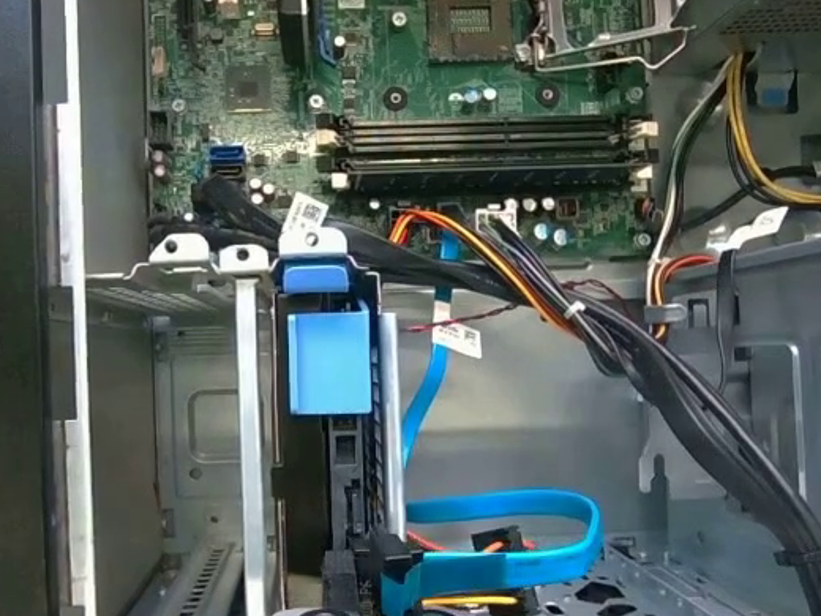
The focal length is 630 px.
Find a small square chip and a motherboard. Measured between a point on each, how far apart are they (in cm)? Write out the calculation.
Small square chip: pixel (248, 82), depth ≈ 30.5 cm
Motherboard: pixel (354, 79), depth ≈ 30.6 cm
Offset in the image plane ≈ 5.2 cm
Depth offset = 30.6 - 30.5 = 0.1 cm
Straight-line distance = √(offset in the image plane² + depth offset²) = √(5.2² + 0.1²) = 5.2 cm
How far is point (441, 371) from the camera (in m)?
0.253
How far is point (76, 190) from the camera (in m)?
0.152
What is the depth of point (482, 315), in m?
0.265
